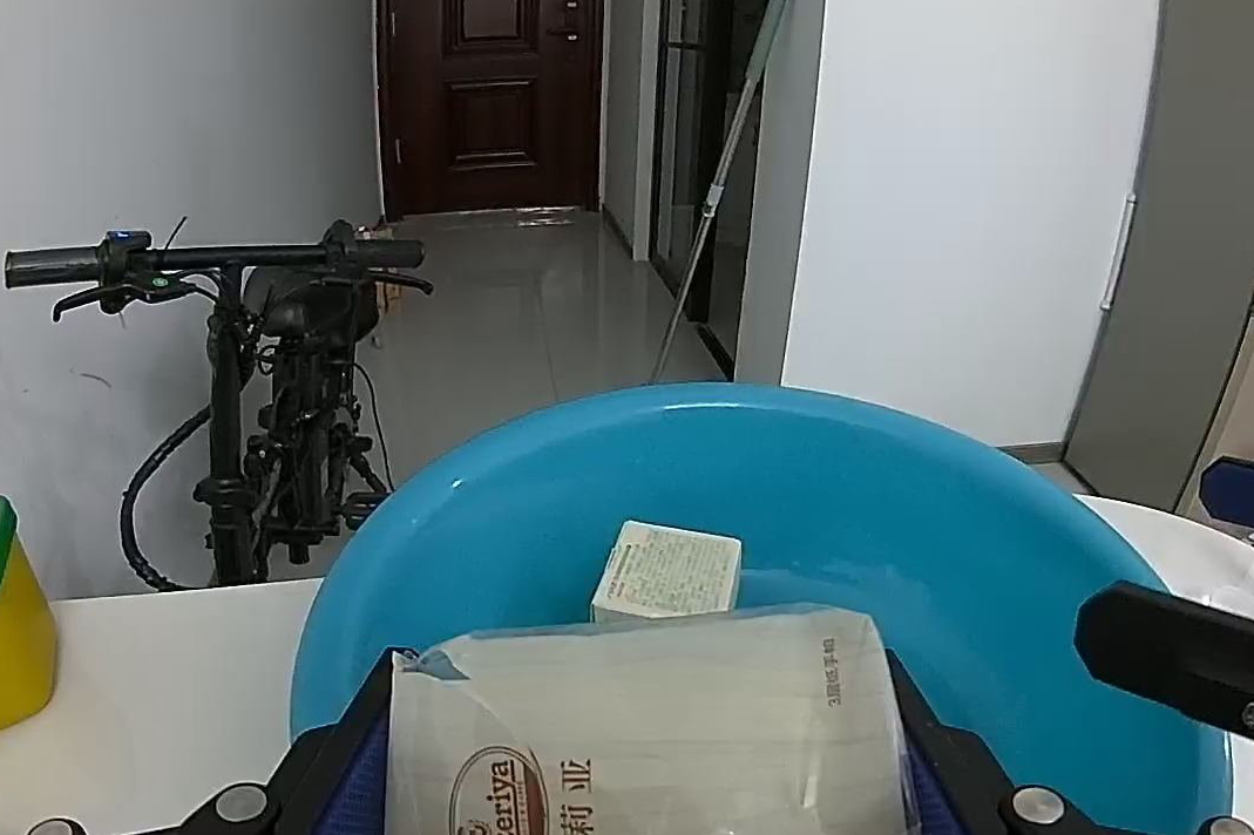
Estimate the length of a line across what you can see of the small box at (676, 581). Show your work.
Actual size ≈ 5.9 cm
Endpoints: (604, 569), (737, 591)
Size in pixels = √((737 − 604)² + (591 − 569)²) = 135 px
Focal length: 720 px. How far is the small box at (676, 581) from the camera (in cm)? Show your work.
Distance = focal length × actual size ÷ size in pixels = 720 × 5.9 ÷ 135 = 31.5 cm
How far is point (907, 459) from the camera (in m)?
0.36
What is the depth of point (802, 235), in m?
1.41
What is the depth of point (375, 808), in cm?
8.6
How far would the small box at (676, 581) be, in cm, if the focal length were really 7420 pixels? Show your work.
Distance = focal length × actual size ÷ size in pixels = 7420 × 5.9 ÷ 135 = 324.3 cm
